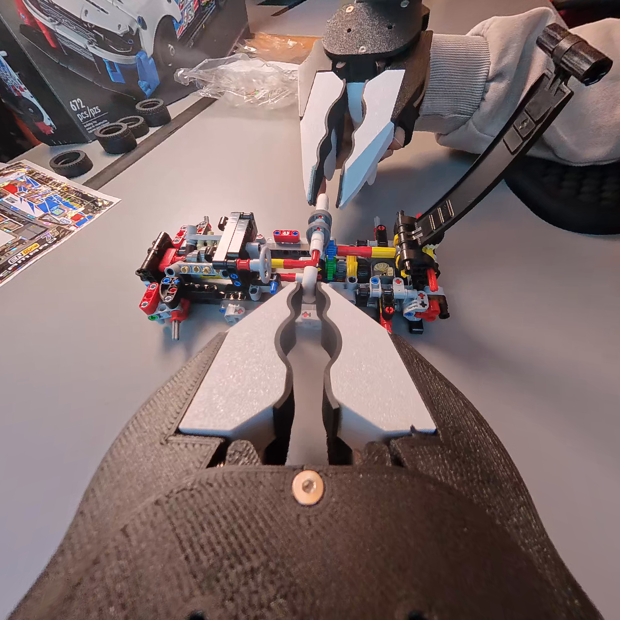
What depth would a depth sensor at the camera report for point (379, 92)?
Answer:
18.3 centimeters
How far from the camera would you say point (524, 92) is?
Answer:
23.6 centimeters
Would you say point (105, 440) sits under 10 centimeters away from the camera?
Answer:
no
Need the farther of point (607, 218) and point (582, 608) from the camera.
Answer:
point (607, 218)
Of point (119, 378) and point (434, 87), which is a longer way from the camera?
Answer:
point (434, 87)
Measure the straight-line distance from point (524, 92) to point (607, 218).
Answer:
13.5 centimeters
